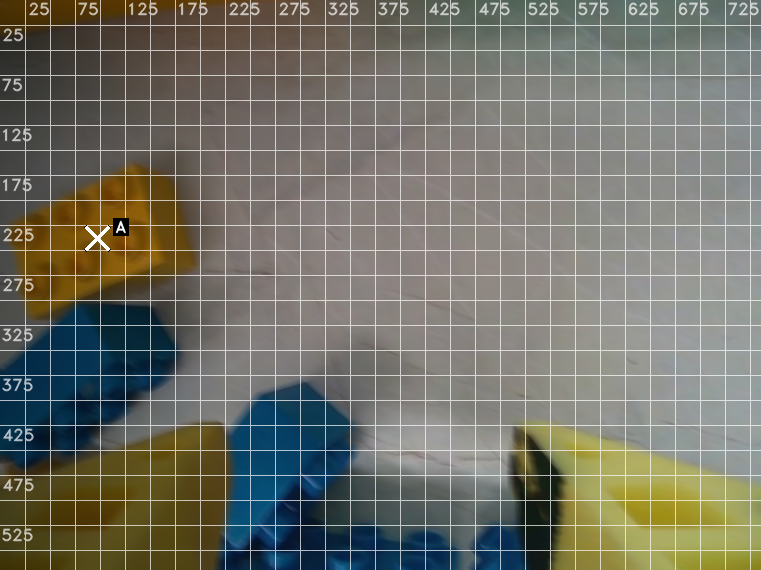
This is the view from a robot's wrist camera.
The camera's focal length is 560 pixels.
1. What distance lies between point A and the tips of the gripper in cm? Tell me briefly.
Something like 11.1 cm.
